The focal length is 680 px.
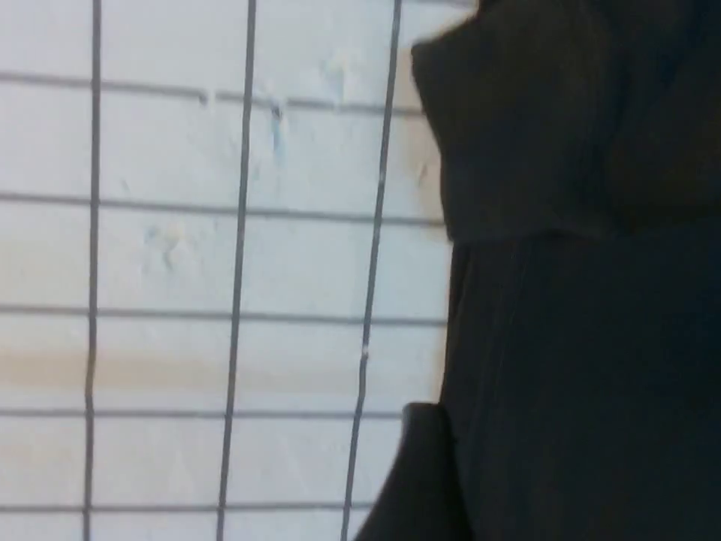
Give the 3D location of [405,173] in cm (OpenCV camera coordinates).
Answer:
(1.6, -3.3, 23.3)

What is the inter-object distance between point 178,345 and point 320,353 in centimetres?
5.0

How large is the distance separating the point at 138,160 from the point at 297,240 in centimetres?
5.7

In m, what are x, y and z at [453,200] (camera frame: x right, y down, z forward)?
(0.032, -0.024, 0.236)

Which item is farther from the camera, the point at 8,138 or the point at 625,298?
the point at 625,298

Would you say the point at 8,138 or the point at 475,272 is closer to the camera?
the point at 8,138

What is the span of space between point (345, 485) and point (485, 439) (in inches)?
2.22

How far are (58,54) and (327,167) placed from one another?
8.9cm

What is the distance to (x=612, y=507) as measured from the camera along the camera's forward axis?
253 mm

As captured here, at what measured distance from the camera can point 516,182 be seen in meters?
0.233

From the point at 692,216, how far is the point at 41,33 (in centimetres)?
21.8

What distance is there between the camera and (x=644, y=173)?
0.235m

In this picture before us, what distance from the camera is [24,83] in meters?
0.206

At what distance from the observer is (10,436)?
231 mm

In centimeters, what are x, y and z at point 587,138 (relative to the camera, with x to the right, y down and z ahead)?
(7.6, -4.4, 23.0)

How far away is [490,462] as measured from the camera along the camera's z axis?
26.3 cm

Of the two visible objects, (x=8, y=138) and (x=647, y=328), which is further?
(x=647, y=328)

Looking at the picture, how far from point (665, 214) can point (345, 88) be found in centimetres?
11.8

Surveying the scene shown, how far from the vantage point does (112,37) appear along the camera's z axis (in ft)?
0.681

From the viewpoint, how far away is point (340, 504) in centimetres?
25.9

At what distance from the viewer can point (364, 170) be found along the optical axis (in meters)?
0.230
